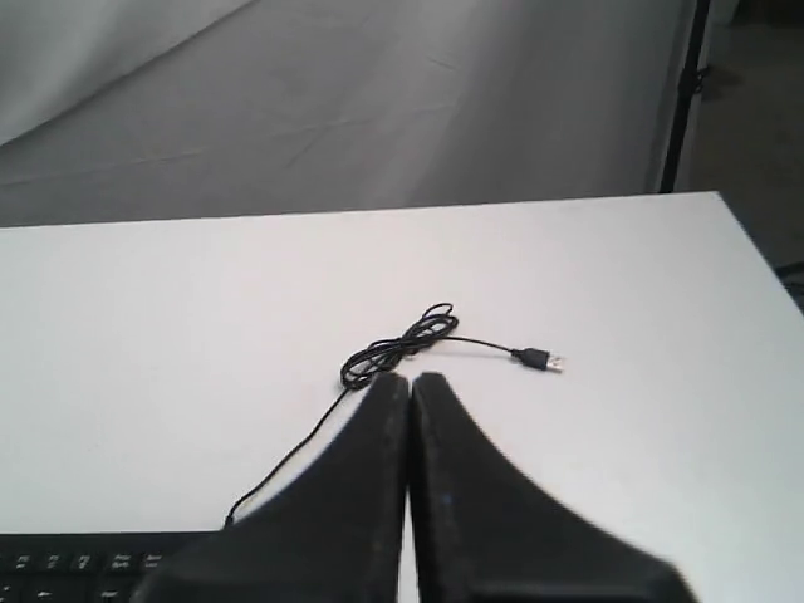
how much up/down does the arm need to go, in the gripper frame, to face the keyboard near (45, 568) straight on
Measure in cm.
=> Should be 21.3 cm down.
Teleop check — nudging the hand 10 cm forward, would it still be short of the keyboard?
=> yes
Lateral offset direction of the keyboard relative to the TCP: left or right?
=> Left, no doubt.
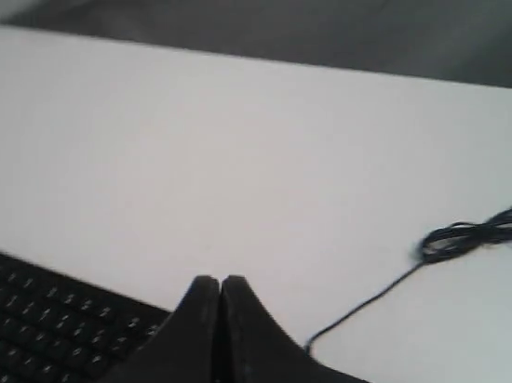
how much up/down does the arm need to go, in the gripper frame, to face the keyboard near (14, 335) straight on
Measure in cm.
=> Should be 15.8 cm down.
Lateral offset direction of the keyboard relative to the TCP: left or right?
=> Left, no doubt.
